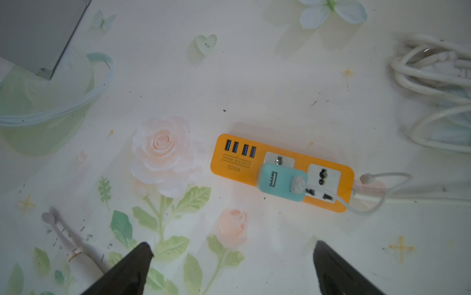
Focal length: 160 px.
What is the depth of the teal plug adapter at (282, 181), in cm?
13.3
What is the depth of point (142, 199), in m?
0.242
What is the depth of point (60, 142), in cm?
27.1
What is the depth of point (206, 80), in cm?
25.1
